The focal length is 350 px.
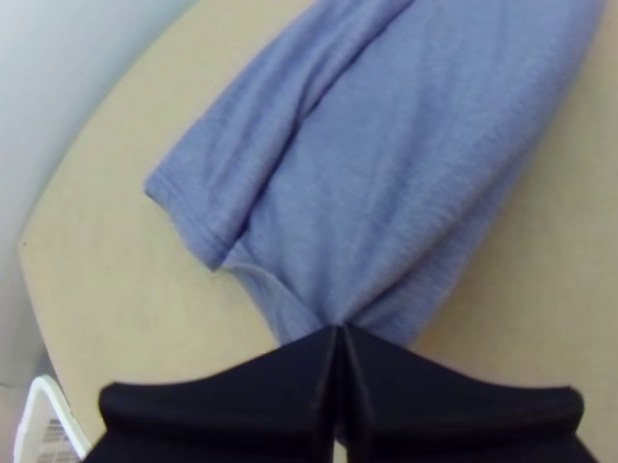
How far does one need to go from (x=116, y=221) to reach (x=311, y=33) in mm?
269

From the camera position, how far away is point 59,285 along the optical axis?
0.35 meters

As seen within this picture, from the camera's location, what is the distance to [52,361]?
326 millimetres

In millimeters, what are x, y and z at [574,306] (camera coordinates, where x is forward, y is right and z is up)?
(174, 169, -47)

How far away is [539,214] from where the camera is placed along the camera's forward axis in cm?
19.9

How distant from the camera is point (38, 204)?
0.43 metres

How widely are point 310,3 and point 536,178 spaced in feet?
0.98

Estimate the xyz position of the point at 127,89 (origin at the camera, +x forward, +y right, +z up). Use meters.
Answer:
(0.412, -0.254, 0.197)

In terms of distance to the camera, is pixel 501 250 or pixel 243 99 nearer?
pixel 501 250

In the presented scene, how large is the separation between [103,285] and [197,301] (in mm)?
133

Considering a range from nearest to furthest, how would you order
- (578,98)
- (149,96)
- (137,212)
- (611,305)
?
(611,305)
(578,98)
(137,212)
(149,96)

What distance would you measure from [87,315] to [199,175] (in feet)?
0.68

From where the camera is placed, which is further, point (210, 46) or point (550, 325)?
point (210, 46)

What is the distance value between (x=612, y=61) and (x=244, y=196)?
1.143ft

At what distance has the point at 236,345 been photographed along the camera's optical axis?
24.7 centimetres

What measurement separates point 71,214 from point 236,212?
0.28 m

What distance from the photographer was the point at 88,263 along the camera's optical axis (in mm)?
337

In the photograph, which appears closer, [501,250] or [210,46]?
[501,250]

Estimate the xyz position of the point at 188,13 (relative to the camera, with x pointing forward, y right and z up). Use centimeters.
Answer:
(42.5, -18.3, 32.0)

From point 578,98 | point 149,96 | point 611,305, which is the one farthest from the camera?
point 149,96

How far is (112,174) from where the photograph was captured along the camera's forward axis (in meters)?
0.36

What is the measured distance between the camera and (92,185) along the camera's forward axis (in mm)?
374

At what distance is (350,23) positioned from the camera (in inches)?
10.79
